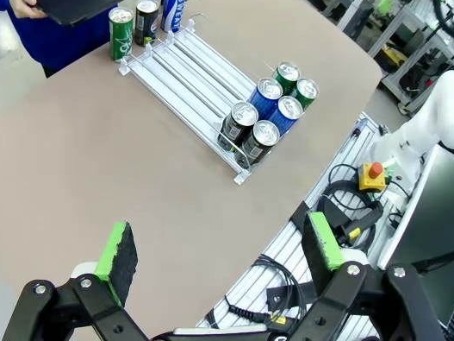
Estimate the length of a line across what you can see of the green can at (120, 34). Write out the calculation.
Physical span ≈ 4.8 cm
Opposite edges: (110, 34), (132, 34)
Apparent span = 132 - 110 = 22 px
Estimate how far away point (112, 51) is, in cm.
68.9
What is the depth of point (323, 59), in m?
0.877
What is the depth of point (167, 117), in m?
0.676
